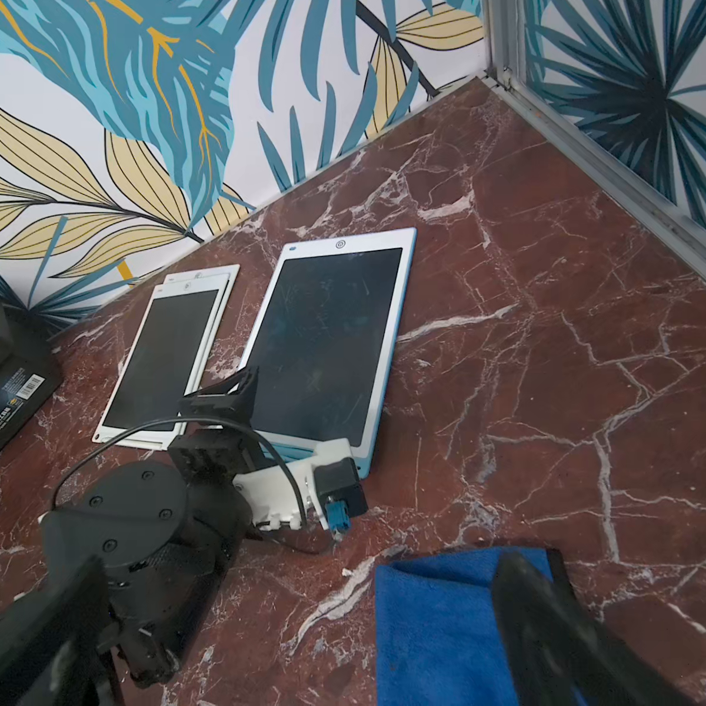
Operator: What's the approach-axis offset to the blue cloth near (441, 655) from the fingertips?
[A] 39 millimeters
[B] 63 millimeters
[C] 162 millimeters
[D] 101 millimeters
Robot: [D] 101 millimeters
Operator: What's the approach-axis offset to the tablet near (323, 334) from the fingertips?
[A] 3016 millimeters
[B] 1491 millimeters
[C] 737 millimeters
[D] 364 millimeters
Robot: [D] 364 millimeters
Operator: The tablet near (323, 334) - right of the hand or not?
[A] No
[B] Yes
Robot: [B] Yes
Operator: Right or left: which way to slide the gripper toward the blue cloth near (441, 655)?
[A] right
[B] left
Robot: [A] right
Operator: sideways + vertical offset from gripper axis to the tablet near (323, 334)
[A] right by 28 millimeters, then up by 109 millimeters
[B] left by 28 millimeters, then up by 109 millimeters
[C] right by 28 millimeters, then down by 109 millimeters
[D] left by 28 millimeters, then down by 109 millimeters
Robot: [C] right by 28 millimeters, then down by 109 millimeters
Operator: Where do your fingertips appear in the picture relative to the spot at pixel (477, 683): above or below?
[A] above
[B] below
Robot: [A] above
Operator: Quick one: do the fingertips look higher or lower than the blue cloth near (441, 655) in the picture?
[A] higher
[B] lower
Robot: [A] higher
